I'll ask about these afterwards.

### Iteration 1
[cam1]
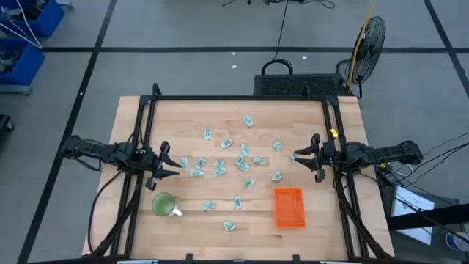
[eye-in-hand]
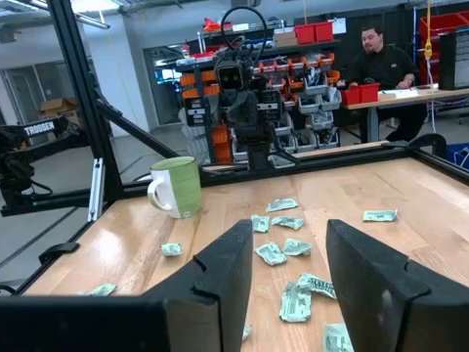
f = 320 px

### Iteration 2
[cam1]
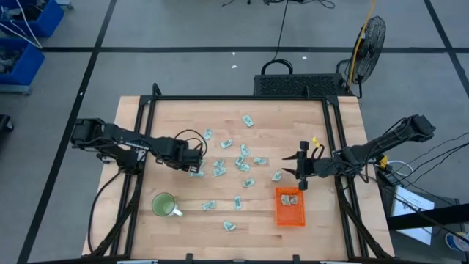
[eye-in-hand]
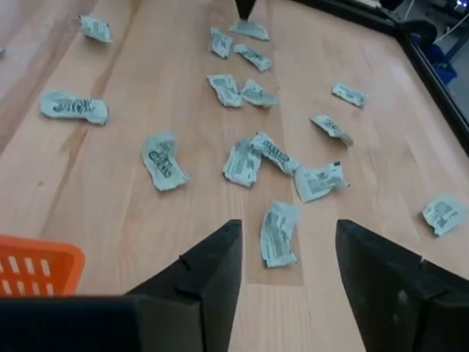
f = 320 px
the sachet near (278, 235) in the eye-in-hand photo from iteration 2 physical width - 27mm
